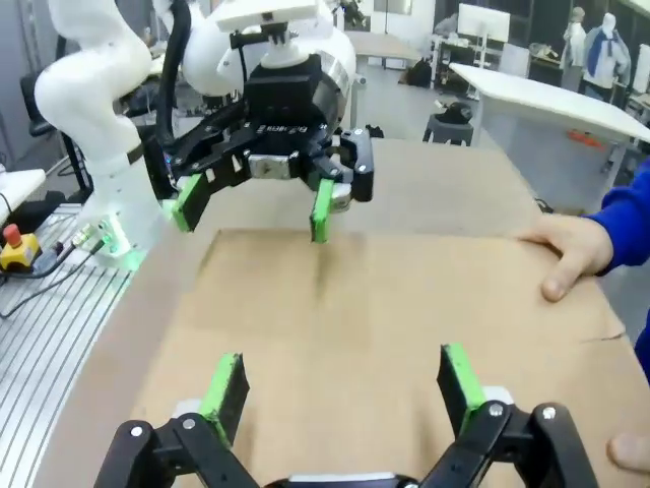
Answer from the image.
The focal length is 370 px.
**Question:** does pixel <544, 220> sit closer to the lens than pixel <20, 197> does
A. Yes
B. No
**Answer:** A

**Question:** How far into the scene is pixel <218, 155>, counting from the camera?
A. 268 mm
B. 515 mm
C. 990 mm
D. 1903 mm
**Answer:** A

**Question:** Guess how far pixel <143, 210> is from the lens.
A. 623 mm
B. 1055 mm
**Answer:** A

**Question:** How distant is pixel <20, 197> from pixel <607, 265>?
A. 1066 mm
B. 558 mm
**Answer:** A

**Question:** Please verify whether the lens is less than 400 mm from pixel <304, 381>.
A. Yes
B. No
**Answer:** A

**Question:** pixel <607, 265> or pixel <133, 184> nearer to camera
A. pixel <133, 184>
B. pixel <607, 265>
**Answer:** B

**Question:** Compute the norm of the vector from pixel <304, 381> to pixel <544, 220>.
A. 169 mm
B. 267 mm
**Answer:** B

